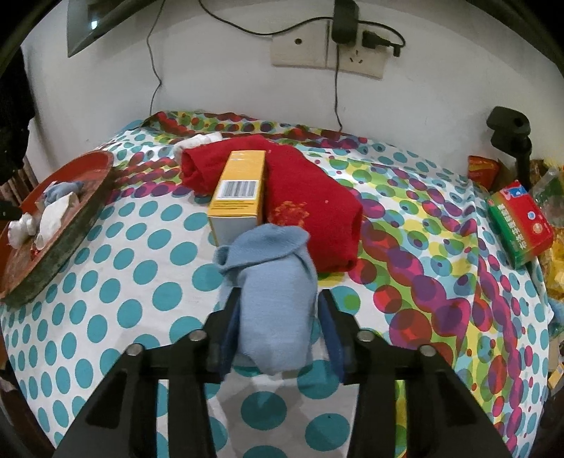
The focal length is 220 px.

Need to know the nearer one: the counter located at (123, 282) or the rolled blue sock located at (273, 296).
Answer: rolled blue sock
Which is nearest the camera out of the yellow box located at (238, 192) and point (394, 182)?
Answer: yellow box located at (238, 192)
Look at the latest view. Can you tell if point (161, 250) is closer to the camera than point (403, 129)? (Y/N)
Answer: Y
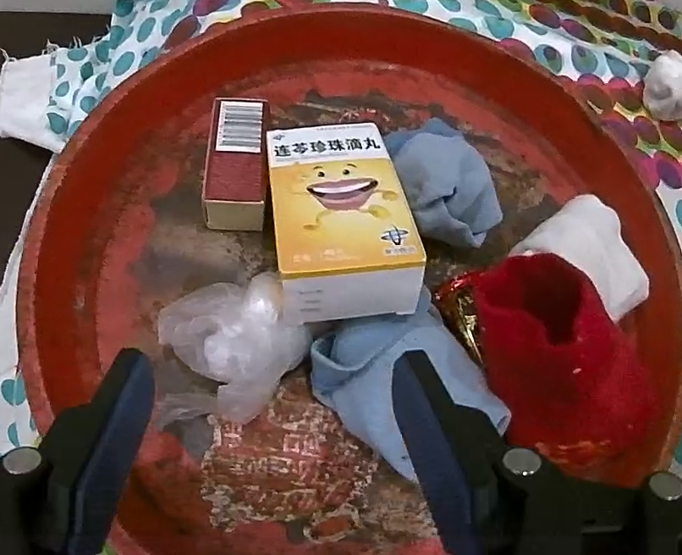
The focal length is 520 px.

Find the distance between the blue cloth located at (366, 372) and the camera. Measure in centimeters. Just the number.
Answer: 20.4
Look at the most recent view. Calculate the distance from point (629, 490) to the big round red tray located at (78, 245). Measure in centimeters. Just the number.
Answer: 24.2
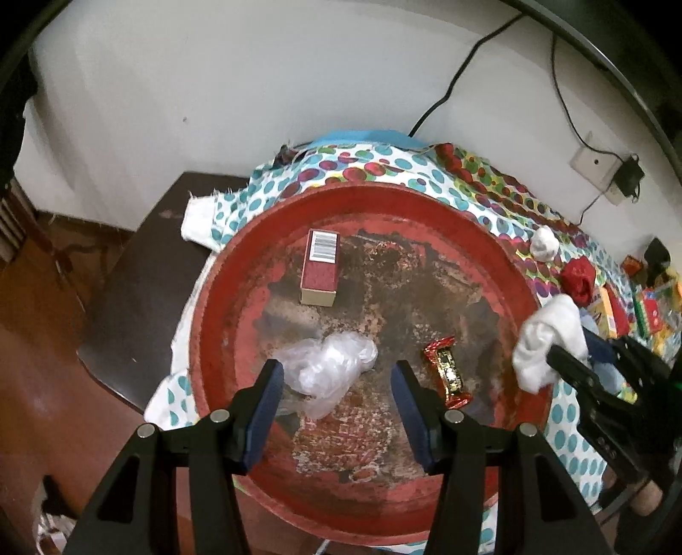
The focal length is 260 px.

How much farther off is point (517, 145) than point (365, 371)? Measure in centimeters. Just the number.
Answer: 9.3
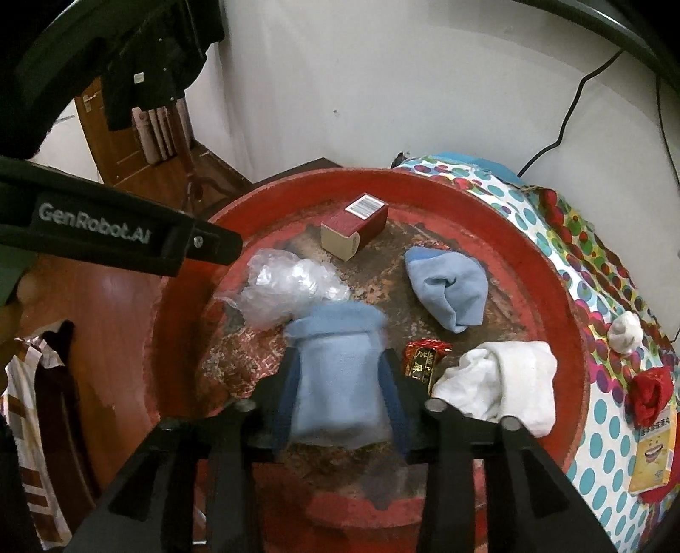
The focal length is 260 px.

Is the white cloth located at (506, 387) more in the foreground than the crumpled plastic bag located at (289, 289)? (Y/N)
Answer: Y
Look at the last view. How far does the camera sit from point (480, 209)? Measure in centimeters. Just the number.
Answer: 23.1
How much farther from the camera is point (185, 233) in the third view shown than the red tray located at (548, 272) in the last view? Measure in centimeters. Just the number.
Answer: 24.2
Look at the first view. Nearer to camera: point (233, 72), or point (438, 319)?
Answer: point (438, 319)
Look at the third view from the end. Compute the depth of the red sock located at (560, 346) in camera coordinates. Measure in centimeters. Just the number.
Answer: 18.6
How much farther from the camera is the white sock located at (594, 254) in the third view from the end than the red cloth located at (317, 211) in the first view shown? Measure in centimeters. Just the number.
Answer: 9.9
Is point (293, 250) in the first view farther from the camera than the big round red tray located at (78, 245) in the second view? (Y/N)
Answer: N
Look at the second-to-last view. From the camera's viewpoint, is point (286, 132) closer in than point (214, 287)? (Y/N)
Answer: N
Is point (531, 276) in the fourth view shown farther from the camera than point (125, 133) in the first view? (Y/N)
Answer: N
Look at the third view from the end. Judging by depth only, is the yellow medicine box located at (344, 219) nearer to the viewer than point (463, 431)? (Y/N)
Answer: N
